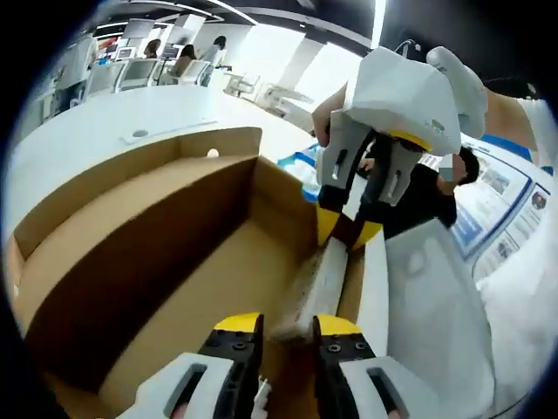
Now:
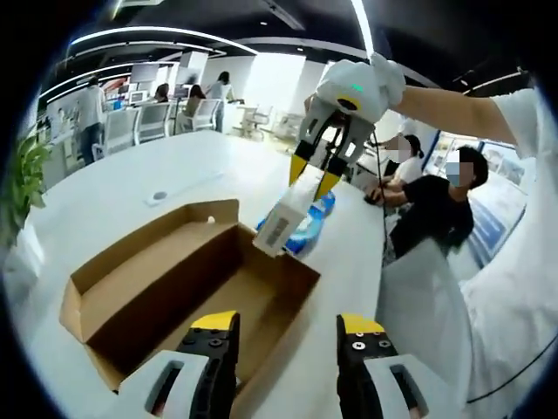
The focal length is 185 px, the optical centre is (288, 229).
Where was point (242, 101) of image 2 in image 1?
[230, 68]
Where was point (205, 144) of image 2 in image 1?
[194, 93]
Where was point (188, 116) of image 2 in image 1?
[174, 76]
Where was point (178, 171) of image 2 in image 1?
[164, 113]
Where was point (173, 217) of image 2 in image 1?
[157, 152]
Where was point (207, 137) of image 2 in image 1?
[196, 88]
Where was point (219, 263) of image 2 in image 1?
[222, 209]
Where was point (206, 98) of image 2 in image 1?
[197, 59]
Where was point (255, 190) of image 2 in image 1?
hidden
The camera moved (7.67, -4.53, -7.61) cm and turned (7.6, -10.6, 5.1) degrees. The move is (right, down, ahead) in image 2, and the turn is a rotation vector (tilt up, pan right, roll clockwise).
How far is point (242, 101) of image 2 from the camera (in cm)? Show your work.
Same point in image 1: (230, 68)
Lens distortion: too large to triangulate
Depth: about 386.2 cm
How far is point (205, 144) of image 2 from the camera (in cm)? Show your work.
Same point in image 1: (194, 93)
Lens distortion: too large to triangulate
Depth: about 80.0 cm
